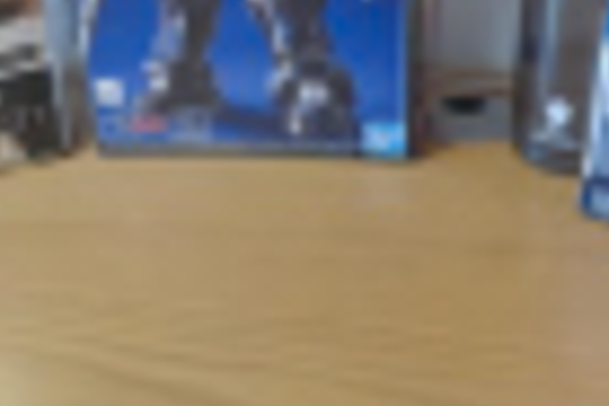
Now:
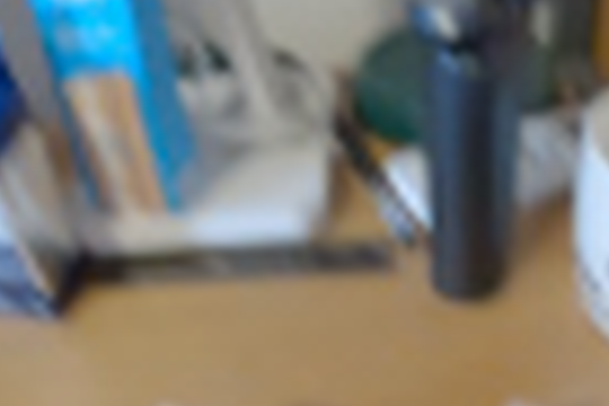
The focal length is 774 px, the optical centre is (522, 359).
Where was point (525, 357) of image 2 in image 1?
out of view
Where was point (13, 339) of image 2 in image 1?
out of view
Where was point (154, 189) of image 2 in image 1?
out of view
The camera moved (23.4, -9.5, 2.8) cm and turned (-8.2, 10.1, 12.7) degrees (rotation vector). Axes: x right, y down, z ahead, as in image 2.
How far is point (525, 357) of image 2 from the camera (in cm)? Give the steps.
Same point in image 1: out of view, so can't triangulate
Depth by eye ≈ 33.7 cm
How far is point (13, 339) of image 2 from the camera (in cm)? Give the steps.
Same point in image 1: out of view, so can't triangulate
Depth by eye ≈ 32.6 cm
